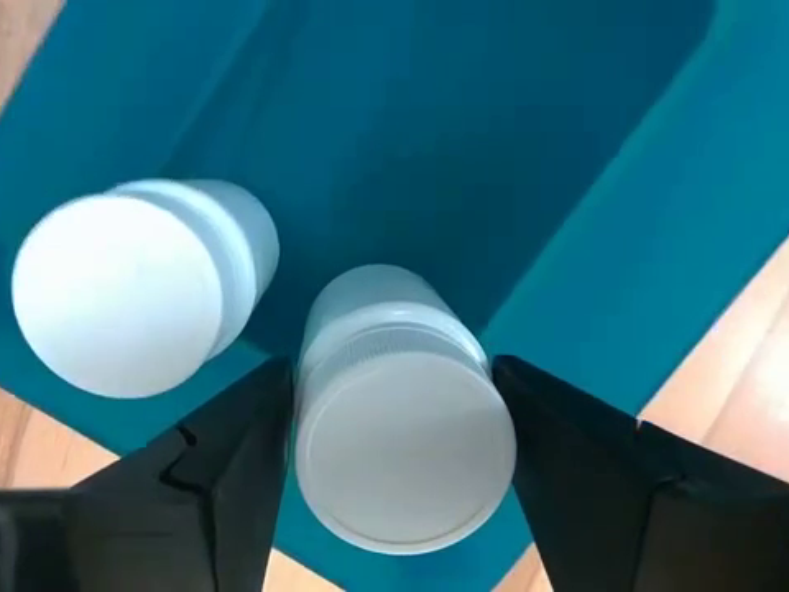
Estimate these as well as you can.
What's the range from the camera to the round white cap near 117,285? (in inches) No need to be exact. Number only.
3
